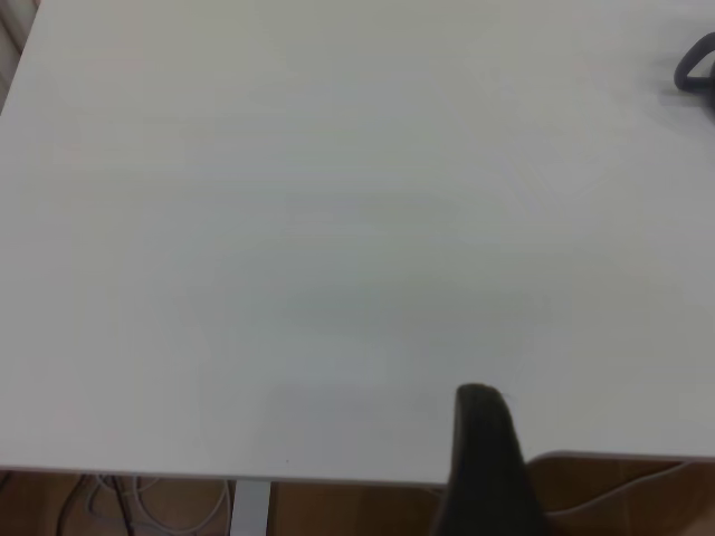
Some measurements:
far object the point at [603, 343] vs the point at [499, 114]	The point at [499, 114]
the point at [647, 187] range from camera	54.4 centimeters
depth at the point at [149, 331]	49.0 centimeters
lens-to-point at [175, 206] distance	53.8 centimeters
Euclidean distance the point at [603, 343] to the point at [647, 187]	14.3 centimeters
